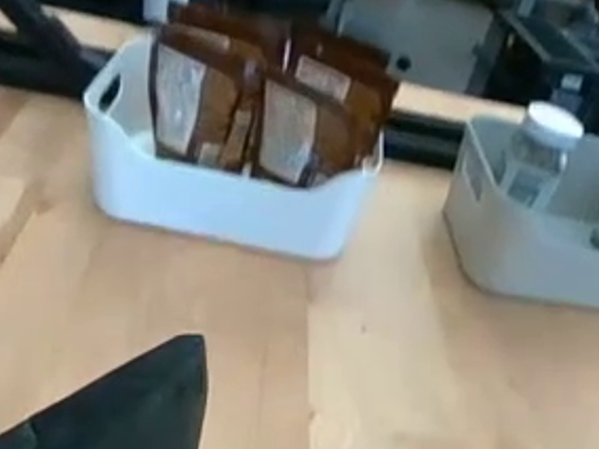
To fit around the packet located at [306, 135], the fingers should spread 6.6 cm.
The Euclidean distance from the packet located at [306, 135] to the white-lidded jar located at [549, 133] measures 17.9 cm.
